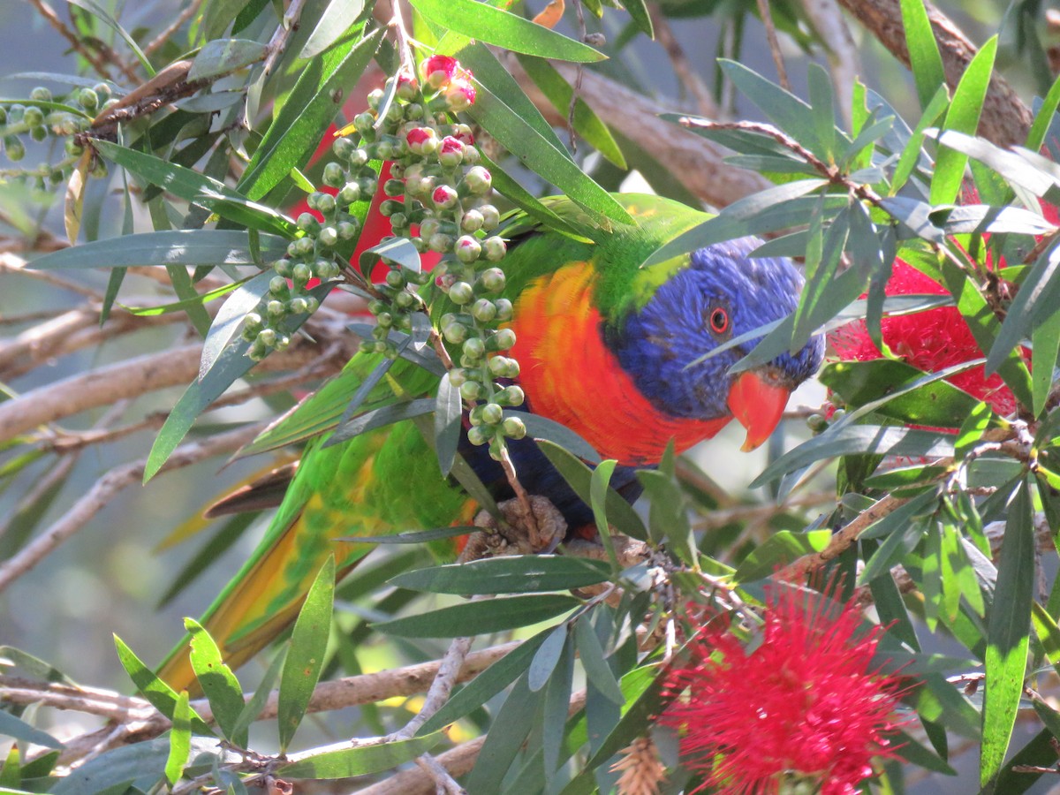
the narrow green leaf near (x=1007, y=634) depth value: 392 mm.
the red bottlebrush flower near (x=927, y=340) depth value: 445 mm.
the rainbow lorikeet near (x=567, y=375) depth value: 556 mm.
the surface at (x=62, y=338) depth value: 711 mm.
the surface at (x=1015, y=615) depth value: 393 mm.
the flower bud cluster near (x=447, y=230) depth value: 387 mm.
